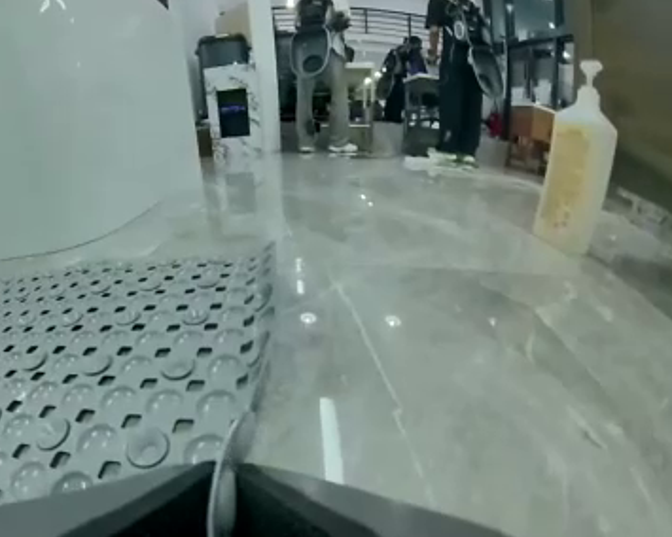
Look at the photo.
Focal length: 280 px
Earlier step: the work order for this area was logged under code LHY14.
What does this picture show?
A low view across a shiny, grey marble-look floor shows a bumpy mat with holes, a pump bottle, a large white curved object and people standing in the background.
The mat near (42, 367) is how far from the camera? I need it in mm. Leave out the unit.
110
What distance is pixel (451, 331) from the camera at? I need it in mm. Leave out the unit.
212
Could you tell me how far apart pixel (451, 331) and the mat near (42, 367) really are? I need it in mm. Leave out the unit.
290
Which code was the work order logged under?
LHY14
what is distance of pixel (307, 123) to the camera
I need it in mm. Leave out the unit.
2429
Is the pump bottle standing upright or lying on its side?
The pump bottle is standing upright.
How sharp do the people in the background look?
They look soft and somewhat blurry, with little fine detail.
